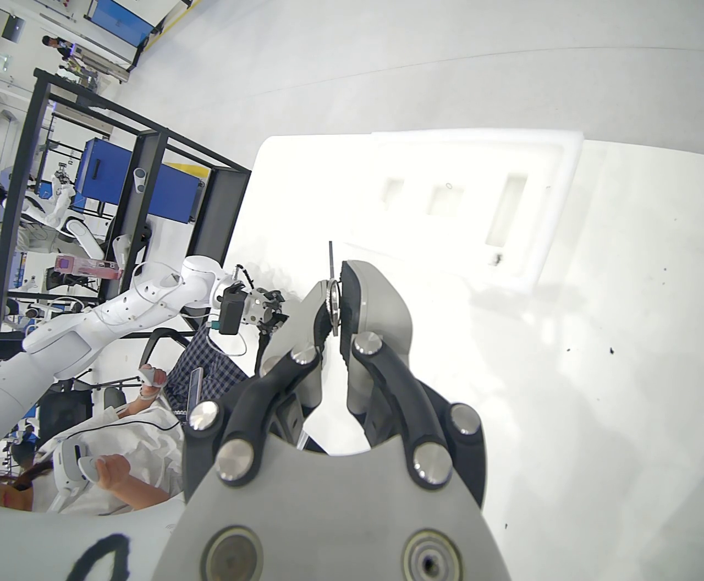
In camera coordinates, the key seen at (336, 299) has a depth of eleven centimetres.
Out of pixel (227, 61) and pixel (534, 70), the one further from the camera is pixel (227, 61).
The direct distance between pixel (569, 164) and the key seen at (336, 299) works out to thirty-six centimetres.
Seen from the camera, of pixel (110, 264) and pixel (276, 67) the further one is pixel (276, 67).
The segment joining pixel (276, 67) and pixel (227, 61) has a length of eighty-nine centimetres.
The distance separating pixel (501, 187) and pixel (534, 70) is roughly ninety-six centimetres.
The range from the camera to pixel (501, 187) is thirty-four centimetres.
